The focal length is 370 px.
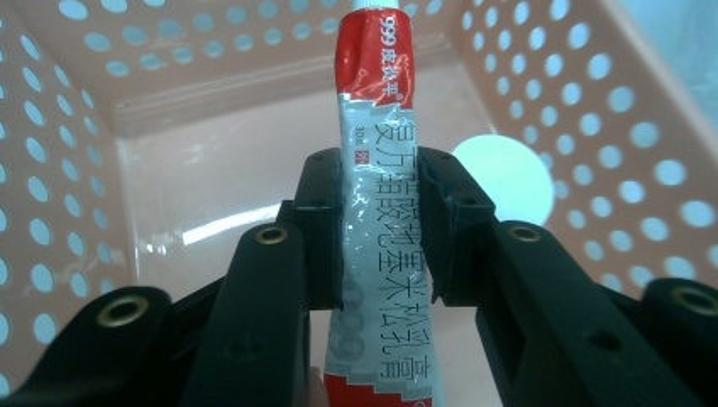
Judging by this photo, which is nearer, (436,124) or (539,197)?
(539,197)

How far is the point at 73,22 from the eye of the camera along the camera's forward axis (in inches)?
5.83

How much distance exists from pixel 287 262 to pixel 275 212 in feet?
0.366

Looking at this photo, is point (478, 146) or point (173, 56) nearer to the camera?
point (478, 146)

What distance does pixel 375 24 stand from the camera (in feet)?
0.321

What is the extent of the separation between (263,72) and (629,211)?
0.183 metres

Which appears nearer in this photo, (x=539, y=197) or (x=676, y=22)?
(x=539, y=197)

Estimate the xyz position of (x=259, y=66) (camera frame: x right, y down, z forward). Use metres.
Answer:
(-0.054, -0.074, 0.198)

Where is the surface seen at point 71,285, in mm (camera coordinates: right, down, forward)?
(-96, 27, 122)

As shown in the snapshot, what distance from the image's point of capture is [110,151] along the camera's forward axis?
174 mm

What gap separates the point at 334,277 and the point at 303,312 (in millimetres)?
24

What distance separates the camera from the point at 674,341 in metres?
0.056

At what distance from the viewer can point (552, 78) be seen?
156 mm

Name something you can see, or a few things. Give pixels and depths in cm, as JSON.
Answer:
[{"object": "red-and-silver tube", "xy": [381, 204], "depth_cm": 9.6}]

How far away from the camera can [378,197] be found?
0.096 metres

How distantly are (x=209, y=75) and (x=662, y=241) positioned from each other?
0.213m

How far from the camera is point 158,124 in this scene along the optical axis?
0.188m

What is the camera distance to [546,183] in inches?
5.12
